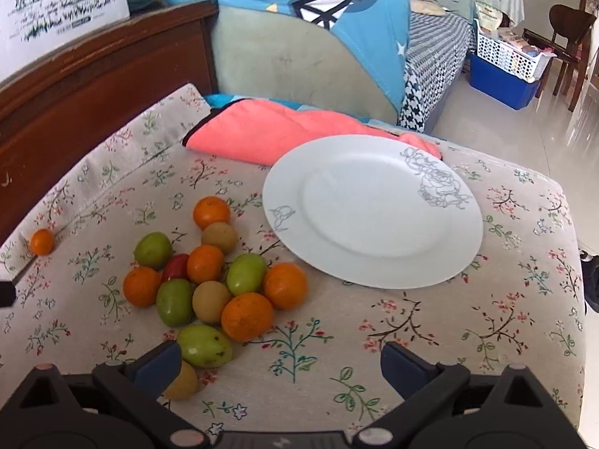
1. How far is the small orange at 247,314 from where the picture was taken?
7.7 in or so.
2. The small orange at 247,314: how wide?
Around 1.4 in, I'd say.
3. Quick check: how far is the white plate at 372,211 from the small orange at 247,314?
Best guess: 6.1 in.
4. Estimate depth: the pink cloth.
I'd say 13.4 in.
5. What's the z-distance of the white plate from the camera?
Approximately 10.9 in.
